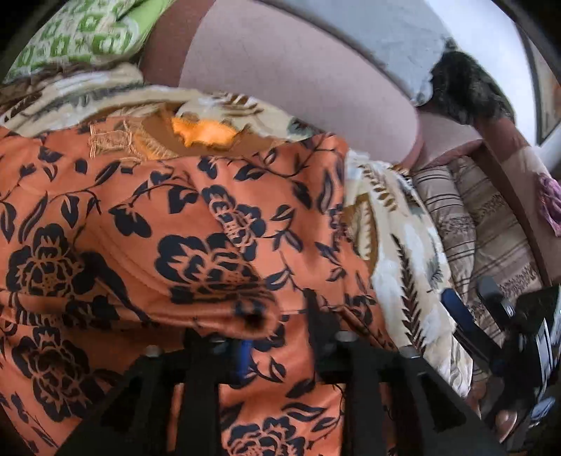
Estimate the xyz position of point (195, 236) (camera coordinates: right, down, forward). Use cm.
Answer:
(-5.4, -0.3, 13.2)

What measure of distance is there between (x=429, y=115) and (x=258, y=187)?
0.810 meters

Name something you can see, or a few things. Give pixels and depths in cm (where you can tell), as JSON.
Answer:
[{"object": "beige leaf-patterned blanket", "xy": [403, 246], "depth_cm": 34.2}, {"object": "pinkish backrest", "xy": [281, 70], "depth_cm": 30.7}, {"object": "green patterned pillow", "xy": [81, 39]}]

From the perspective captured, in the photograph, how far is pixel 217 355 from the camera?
2.76 inches

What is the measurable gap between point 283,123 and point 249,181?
0.195 m

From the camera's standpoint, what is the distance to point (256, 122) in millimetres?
294

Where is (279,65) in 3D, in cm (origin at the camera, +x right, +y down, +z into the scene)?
(0.1, -32.5, 29.8)

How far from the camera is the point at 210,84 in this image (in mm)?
298

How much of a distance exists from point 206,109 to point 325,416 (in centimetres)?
38.1

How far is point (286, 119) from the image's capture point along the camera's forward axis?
346 millimetres

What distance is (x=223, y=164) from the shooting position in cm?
19.9

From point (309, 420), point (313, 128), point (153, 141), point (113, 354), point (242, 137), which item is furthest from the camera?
point (313, 128)

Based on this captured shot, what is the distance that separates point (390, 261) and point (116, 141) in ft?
1.310

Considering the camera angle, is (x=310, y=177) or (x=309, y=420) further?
(x=310, y=177)

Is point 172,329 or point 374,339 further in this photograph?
point 374,339

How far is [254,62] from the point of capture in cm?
28.5

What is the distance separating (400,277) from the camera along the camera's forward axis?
0.304 metres

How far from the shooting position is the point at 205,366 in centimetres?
6.3
